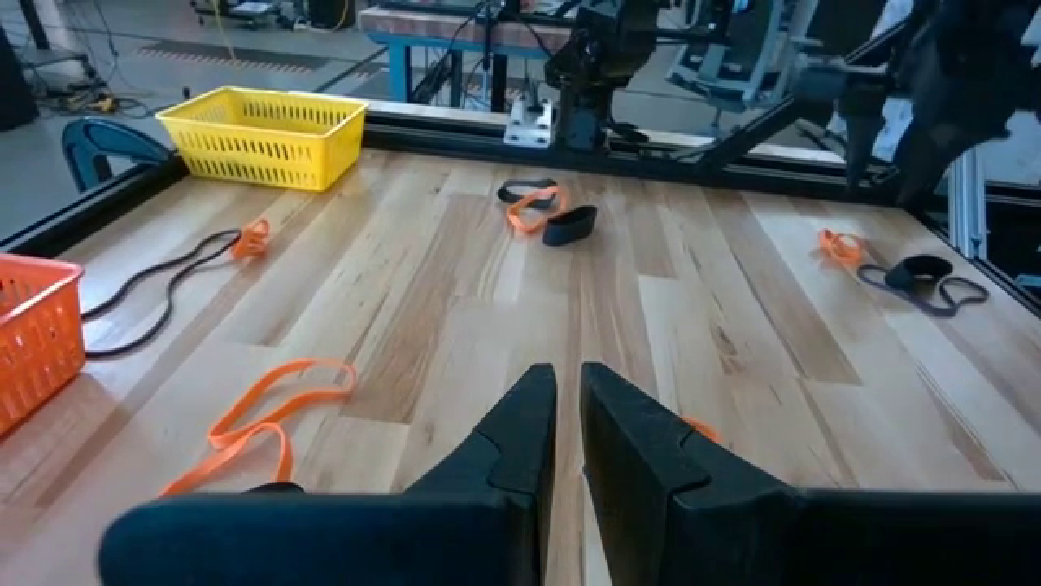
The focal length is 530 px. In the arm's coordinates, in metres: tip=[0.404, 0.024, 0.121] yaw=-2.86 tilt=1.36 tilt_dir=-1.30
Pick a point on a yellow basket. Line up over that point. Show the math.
Yellow basket: at (262, 137)
Going straight down, the gripper lands: below the picture
Gap right in the picture ≈ -0.228 m
Gap up in the picture ≈ 0.360 m
Picture right, in the arm's axes = (cos(yaw), sin(yaw)) = (cos(-2.86), sin(-2.86)) = (-0.961, -0.278)
Picture up, in the arm's axes = (-sin(yaw), cos(yaw)) = (0.278, -0.961)
Move = gap right * picture right + gap up * picture up = -0.228 * (-0.961, -0.278) + 0.360 * (0.278, -0.961) = (0.319, -0.283) m
New position = tip + move = (0.404, 0.024) + (0.319, -0.283) = (0.723, -0.259) m
Length of the move = sqrt(0.319^2 + (-0.283)^2) = 0.426 m
Lined up before moving (within 0.02 m)? 0.426 >= 0.02, so no
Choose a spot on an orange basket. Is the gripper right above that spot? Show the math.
Orange basket: at (41, 324)
Going straight down, the gripper lands: below the picture
Gap right in the picture ≈ -0.229 m
Gap up in the picture ≈ 0.114 m
Picture right, in the arm's axes = (cos(yaw), sin(yaw)) = (cos(-2.86), sin(-2.86)) = (-0.961, -0.278)
Picture up, in the arm's axes = (-sin(yaw), cos(yaw)) = (0.278, -0.961)
Move = gap right * picture right + gap up * picture up = -0.229 * (-0.961, -0.278) + 0.114 * (0.278, -0.961) = (0.252, -0.046) m
New position = tip + move = (0.404, 0.024) + (0.252, -0.046) = (0.656, -0.022) m
Length of the move = sqrt(0.252^2 + (-0.046)^2) = 0.256 m
Lined up (within 0.02 m)? 0.256 >= 0.02, so no
